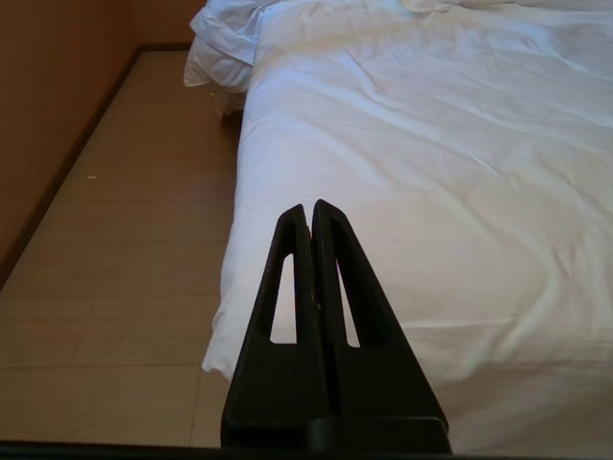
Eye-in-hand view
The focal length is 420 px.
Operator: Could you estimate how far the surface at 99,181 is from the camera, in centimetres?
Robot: 145.9 cm
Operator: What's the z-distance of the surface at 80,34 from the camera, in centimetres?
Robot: 165.1 cm
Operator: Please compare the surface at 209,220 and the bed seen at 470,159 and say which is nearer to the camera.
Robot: the bed seen at 470,159
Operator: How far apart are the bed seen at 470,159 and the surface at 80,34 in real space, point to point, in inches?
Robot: 69.7 in
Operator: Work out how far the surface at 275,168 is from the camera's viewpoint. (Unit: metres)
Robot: 0.511 m
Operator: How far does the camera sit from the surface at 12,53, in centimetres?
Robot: 119.4 cm
